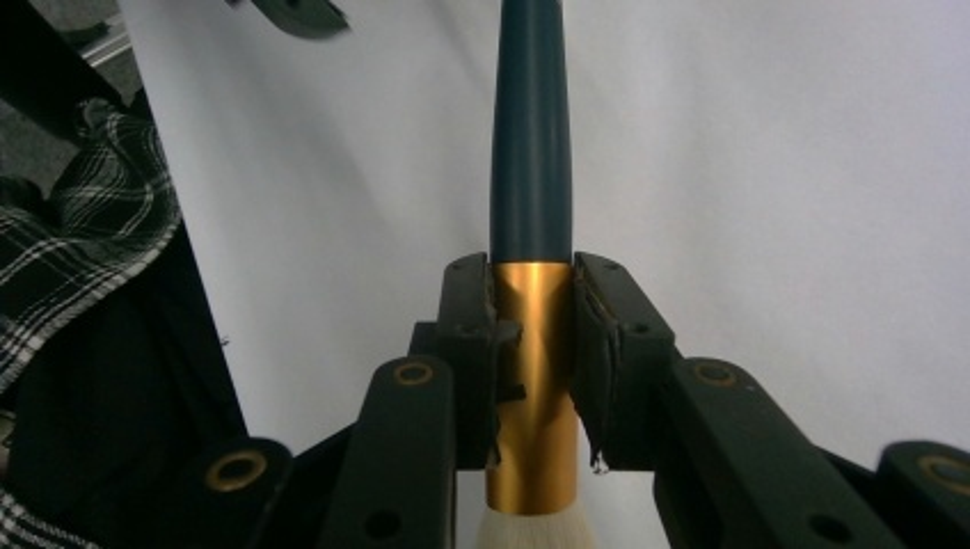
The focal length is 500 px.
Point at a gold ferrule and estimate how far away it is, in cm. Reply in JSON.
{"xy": [534, 474], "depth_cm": 9.1}
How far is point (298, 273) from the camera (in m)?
0.19
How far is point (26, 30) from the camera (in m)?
0.31
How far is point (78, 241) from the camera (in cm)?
22.1
